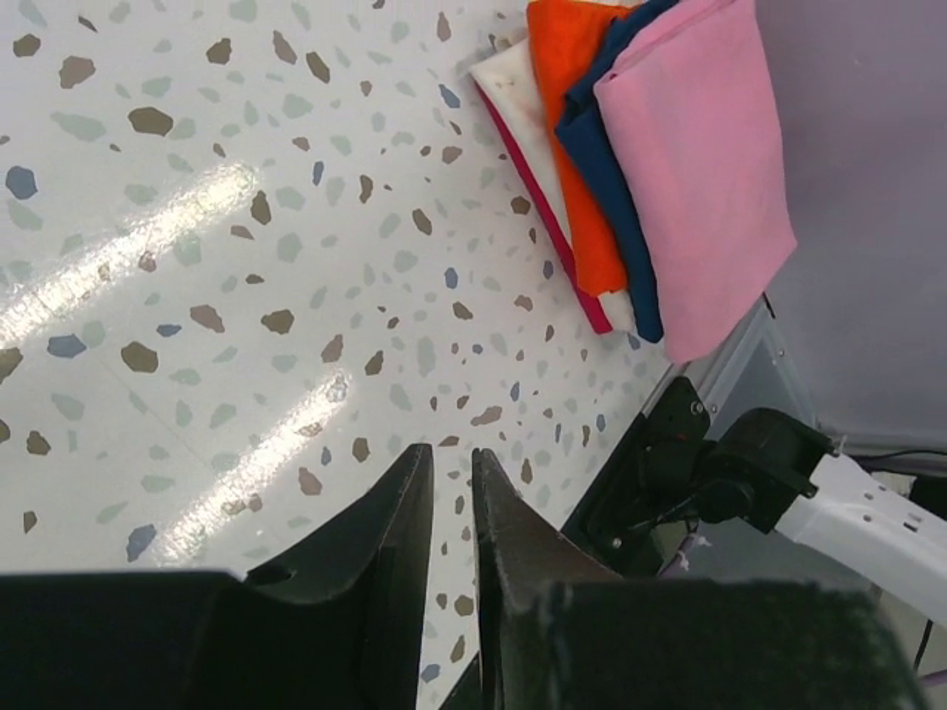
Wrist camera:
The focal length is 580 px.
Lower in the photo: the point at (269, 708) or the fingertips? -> the point at (269, 708)
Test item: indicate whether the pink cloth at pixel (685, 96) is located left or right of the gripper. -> right
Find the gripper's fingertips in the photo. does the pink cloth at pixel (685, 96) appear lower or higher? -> higher
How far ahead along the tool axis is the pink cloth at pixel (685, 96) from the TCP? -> 0.339 m
